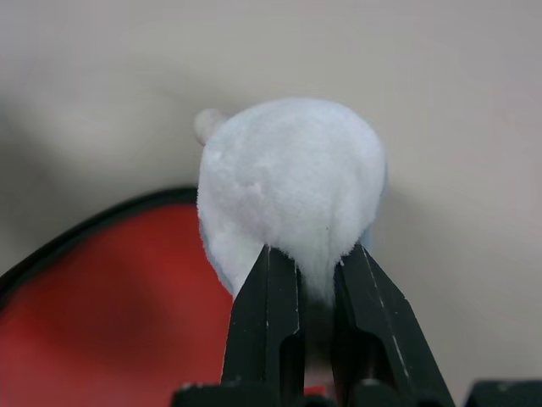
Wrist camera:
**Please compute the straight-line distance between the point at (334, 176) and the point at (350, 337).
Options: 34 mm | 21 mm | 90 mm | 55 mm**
34 mm

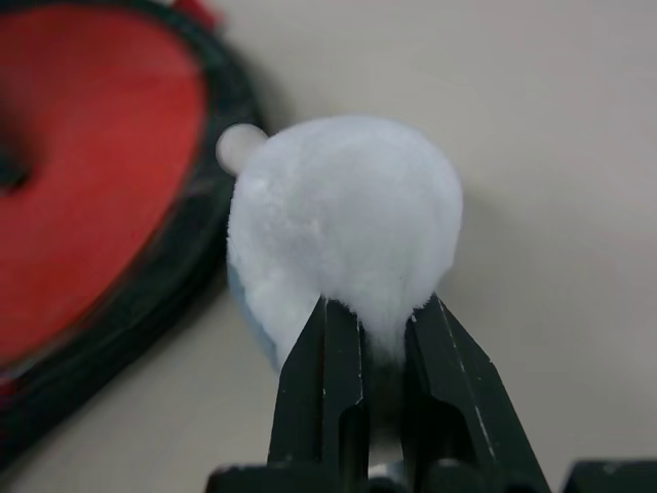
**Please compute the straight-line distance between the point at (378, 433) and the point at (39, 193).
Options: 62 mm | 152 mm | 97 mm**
152 mm

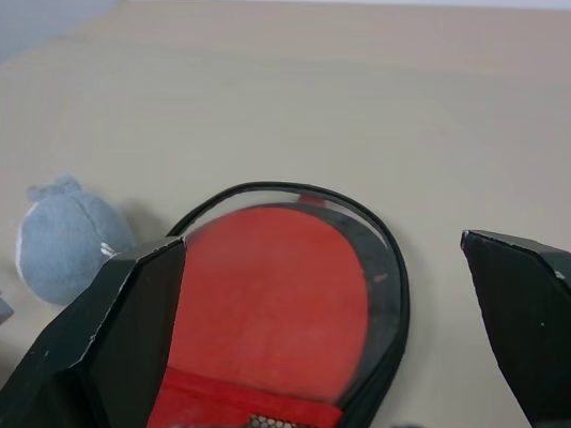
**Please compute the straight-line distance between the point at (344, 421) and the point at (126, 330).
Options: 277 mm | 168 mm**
168 mm

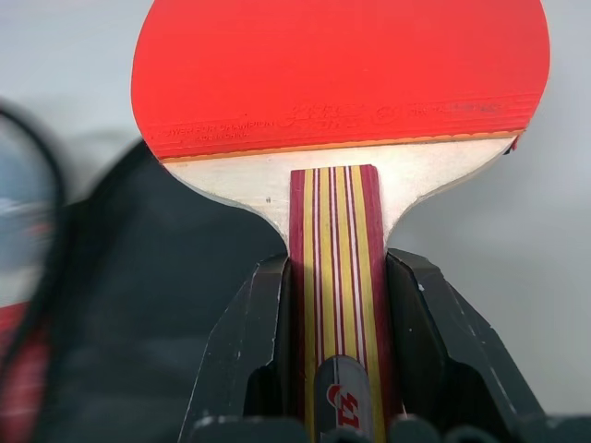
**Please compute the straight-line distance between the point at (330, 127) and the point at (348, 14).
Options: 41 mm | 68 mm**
41 mm

